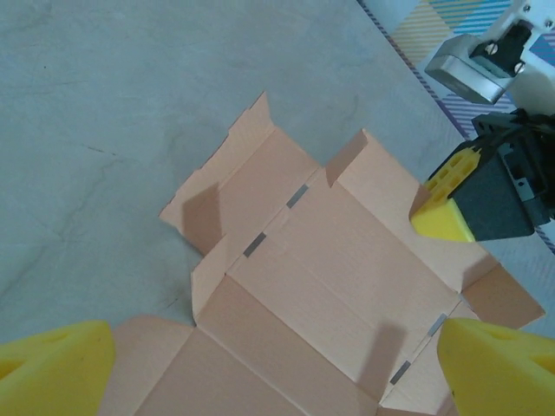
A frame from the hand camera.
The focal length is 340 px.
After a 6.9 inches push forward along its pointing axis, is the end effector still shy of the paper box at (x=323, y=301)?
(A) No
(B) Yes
A
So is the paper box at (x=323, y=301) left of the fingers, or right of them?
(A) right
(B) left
A
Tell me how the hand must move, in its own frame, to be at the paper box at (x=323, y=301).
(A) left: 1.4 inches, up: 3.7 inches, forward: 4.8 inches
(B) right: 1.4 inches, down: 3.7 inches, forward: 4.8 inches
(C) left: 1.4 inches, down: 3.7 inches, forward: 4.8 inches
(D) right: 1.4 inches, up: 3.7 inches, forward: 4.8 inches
B
